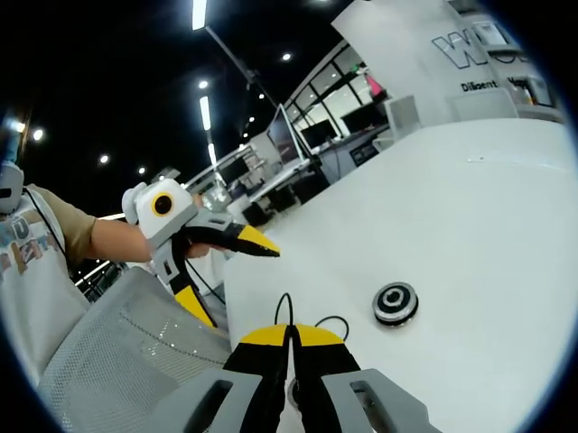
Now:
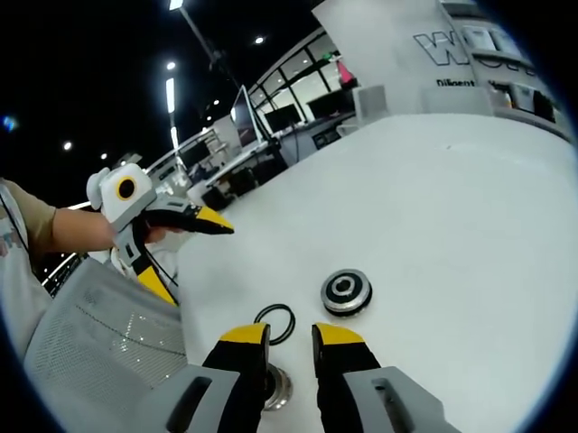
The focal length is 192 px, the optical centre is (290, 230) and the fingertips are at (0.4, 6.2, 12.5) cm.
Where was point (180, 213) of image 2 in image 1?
[221, 231]
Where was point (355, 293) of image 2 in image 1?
[403, 304]
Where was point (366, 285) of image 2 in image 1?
[413, 297]
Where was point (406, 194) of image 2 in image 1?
[446, 209]
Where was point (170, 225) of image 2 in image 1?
[211, 243]
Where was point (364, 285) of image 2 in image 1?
[411, 297]
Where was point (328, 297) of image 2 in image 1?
[379, 307]
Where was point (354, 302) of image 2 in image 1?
[402, 313]
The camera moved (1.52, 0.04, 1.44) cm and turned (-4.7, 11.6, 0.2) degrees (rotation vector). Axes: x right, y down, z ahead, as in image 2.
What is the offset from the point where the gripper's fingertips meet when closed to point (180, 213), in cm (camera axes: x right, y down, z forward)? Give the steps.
In image 1: (221, 231)
Lens distortion: too large to triangulate
Depth ≈ 19.9 cm
Right of the camera ≈ -13.1 cm
Down from the camera ≈ -2.1 cm
From the fingertips = (right, down, depth) − fingertips = (-13.1, -2.1, 19.9) − (0.4, 6.2, 12.5) = (-13.5, -8.3, 7.4) cm
Would closing now pinch that exact spot? no
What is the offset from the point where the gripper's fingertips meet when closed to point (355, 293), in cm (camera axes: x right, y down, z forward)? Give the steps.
In image 1: (403, 304)
Lens distortion: too large to triangulate
Depth ≈ 13.7 cm
Right of the camera ≈ 5.0 cm
Down from the camera ≈ 4.9 cm
From the fingertips = (right, down, depth) − fingertips = (5.0, 4.9, 13.7) − (0.4, 6.2, 12.5) = (4.6, -1.3, 1.2) cm
Would closing now pinch that exact spot? maybe
